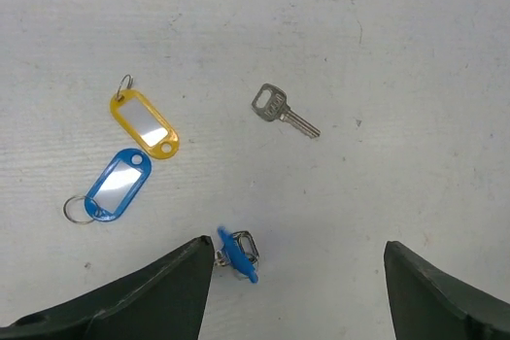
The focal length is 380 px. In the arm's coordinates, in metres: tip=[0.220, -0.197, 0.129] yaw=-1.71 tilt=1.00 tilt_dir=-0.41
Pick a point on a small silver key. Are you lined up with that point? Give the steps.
Small silver key: at (255, 245)
Going straight down, the gripper lands at: (238, 238)
Error right in the image ~ 0.011 m
Error up in the image ~ -0.005 m
Image right, in the arm's axes = (cos(yaw), sin(yaw)) = (cos(-1.71), sin(-1.71)) = (-0.139, -0.990)
Image up, in the arm's axes = (-sin(yaw), cos(yaw)) = (0.990, -0.139)
Move = error right * image right + error up * image up = 0.011 * (-0.139, -0.990) + (-0.005) * (0.990, -0.139) = (-0.006, -0.010) m
Goal = tip + move = (0.220, -0.197) + (-0.006, -0.010) = (0.214, -0.207) m
Length of the move = sqrt((-0.006)**2 + (-0.010)**2) = 0.012 m
Lined up (within 0.02 m)? 0.012 < 0.02, so yes
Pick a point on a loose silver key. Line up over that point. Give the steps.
Loose silver key: at (284, 112)
Going straight down, the gripper lands at: (238, 238)
Error right in the image ~ 0.030 m
Error up in the image ~ 0.088 m
Image right, in the arm's axes = (cos(yaw), sin(yaw)) = (cos(-1.71), sin(-1.71)) = (-0.139, -0.990)
Image up, in the arm's axes = (-sin(yaw), cos(yaw)) = (0.990, -0.139)
Move = error right * image right + error up * image up = 0.030 * (-0.139, -0.990) + 0.088 * (0.990, -0.139) = (0.083, -0.042) m
Goal = tip + move = (0.220, -0.197) + (0.083, -0.042) = (0.303, -0.239) m
Length of the move = sqrt(0.083**2 + (-0.042)**2) = 0.093 m
Lined up before moving (within 0.02 m)? 0.093 >= 0.02, so no
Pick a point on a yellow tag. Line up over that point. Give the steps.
Yellow tag: at (144, 124)
Going straight down, the gripper lands at: (238, 238)
Error right in the image ~ -0.060 m
Error up in the image ~ 0.070 m
Image right, in the arm's axes = (cos(yaw), sin(yaw)) = (cos(-1.71), sin(-1.71)) = (-0.139, -0.990)
Image up, in the arm's axes = (-sin(yaw), cos(yaw)) = (0.990, -0.139)
Move = error right * image right + error up * image up = -0.060 * (-0.139, -0.990) + 0.070 * (0.990, -0.139) = (0.078, 0.050) m
Goal = tip + move = (0.220, -0.197) + (0.078, 0.050) = (0.298, -0.147) m
Length of the move = sqrt(0.078**2 + 0.050**2) = 0.093 m
Lined up before moving (within 0.02 m)? 0.093 >= 0.02, so no
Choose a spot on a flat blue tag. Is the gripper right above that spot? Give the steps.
Flat blue tag: at (118, 185)
Going straight down, the gripper lands at: (238, 238)
Error right in the image ~ -0.074 m
Error up in the image ~ 0.032 m
Image right, in the arm's axes = (cos(yaw), sin(yaw)) = (cos(-1.71), sin(-1.71)) = (-0.139, -0.990)
Image up, in the arm's axes = (-sin(yaw), cos(yaw)) = (0.990, -0.139)
Move = error right * image right + error up * image up = -0.074 * (-0.139, -0.990) + 0.032 * (0.990, -0.139) = (0.042, 0.069) m
Goal = tip + move = (0.220, -0.197) + (0.042, 0.069) = (0.262, -0.128) m
Length of the move = sqrt(0.042**2 + 0.069**2) = 0.081 m
Lined up (within 0.02 m)? 0.081 >= 0.02, so no
